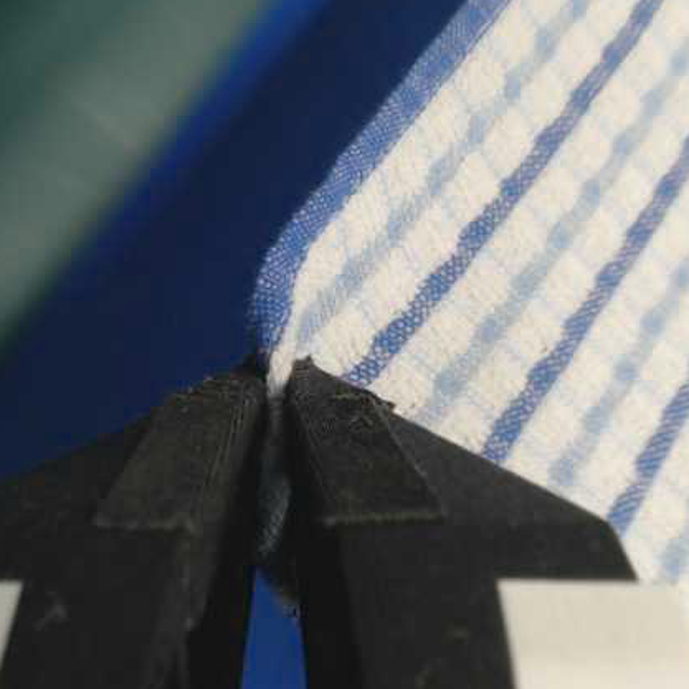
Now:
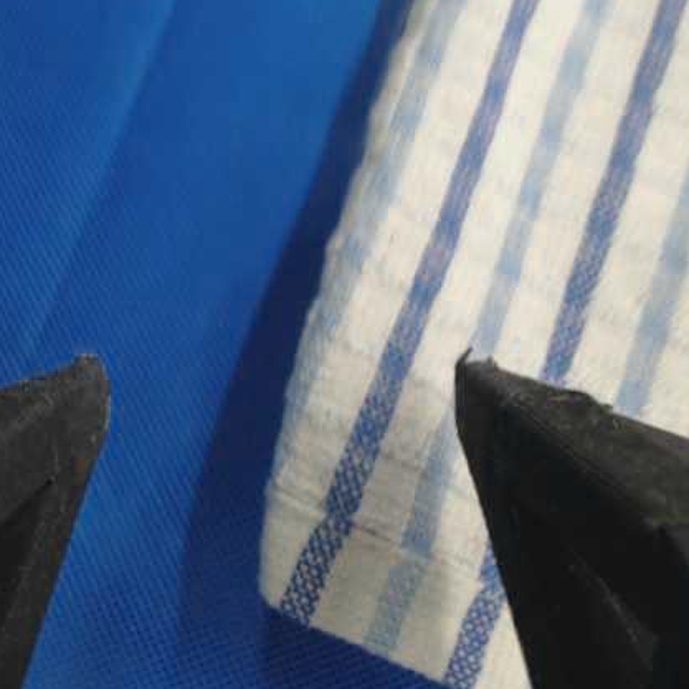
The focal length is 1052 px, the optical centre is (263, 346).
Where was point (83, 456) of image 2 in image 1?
on the gripper
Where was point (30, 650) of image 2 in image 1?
on the gripper
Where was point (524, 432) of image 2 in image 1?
on the gripper
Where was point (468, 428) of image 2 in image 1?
on the gripper
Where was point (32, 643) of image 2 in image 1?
on the gripper
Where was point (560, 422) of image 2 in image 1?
on the gripper
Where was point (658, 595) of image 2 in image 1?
on the gripper
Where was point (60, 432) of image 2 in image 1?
on the gripper
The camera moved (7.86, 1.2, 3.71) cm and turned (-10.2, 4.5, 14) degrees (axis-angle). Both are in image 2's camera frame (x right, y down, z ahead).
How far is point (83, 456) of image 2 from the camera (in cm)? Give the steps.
Match in image 1: it moves with the camera, so can't triangulate
Estimated depth ≈ 15.6 cm
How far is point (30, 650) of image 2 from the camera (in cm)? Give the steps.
Match in image 1: it moves with the camera, so can't triangulate
Estimated depth ≈ 13.7 cm
